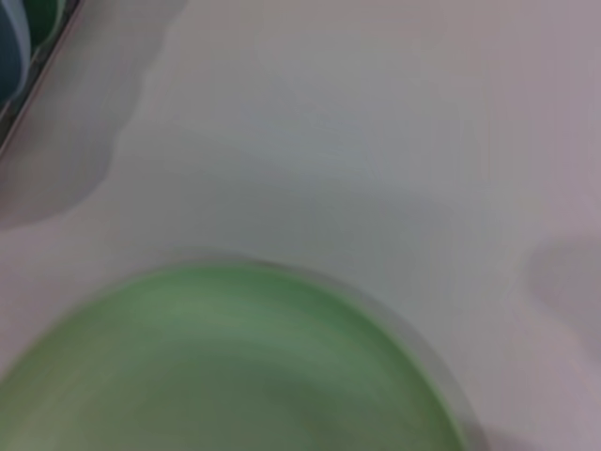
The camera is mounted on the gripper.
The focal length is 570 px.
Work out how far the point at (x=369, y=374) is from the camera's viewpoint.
249 mm from the camera.
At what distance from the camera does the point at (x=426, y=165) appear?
Roughly 267 mm from the viewpoint.
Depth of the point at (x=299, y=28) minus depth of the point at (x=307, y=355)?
41 mm.
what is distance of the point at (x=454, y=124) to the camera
It's roughly 271 mm from the lens.
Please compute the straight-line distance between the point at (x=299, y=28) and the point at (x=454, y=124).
That's roughly 95 mm.
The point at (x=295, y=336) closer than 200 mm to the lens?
no
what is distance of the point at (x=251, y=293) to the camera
It's about 262 mm away.
